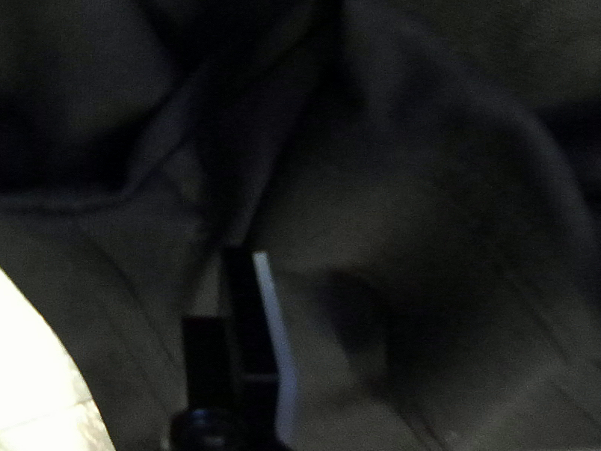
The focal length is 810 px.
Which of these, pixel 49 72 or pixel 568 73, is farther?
pixel 568 73

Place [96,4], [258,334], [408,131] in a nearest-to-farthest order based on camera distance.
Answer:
[258,334] → [96,4] → [408,131]

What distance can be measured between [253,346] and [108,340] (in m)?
0.08

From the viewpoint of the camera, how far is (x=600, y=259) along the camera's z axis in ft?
0.60

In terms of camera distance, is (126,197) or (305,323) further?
(305,323)

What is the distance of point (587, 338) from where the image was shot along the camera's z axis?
0.19 metres

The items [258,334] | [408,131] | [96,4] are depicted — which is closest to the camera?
[258,334]

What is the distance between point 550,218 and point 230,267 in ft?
0.24

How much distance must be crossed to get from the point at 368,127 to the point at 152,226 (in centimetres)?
4.7

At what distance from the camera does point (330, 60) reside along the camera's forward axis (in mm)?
159

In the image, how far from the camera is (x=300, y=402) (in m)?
0.19

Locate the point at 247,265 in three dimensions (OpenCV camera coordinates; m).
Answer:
(-0.009, 0.007, 0.133)

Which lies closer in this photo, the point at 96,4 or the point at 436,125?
the point at 96,4

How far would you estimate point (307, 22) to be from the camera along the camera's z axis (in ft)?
0.50

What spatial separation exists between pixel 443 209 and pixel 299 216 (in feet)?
0.10

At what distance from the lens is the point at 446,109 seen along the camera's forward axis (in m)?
0.16

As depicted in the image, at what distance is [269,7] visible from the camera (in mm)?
152

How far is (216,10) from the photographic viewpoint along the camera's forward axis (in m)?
0.15

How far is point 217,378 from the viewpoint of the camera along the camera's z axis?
0.12 meters

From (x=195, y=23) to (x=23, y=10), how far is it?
0.103 feet

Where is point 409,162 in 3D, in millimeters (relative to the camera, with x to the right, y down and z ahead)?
(21, -12, 167)

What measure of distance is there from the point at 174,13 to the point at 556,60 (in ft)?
0.24

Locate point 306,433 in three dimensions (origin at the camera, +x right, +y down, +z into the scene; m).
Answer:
(0.001, 0.051, 0.199)
